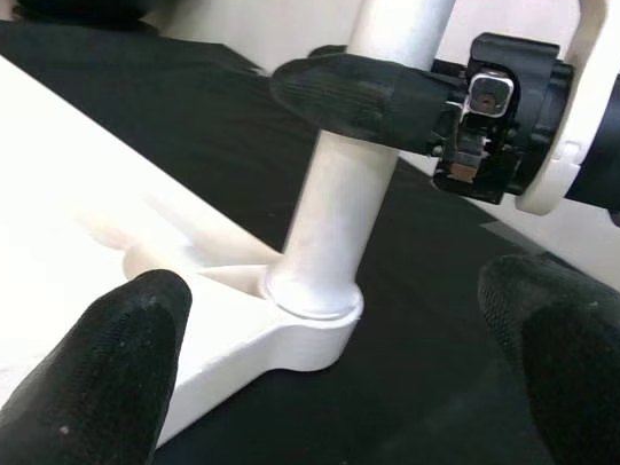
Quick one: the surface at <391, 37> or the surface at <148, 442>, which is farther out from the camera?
the surface at <391, 37>
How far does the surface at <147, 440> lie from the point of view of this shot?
approximately 7.2 centimetres
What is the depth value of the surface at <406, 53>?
approximately 18.7 centimetres
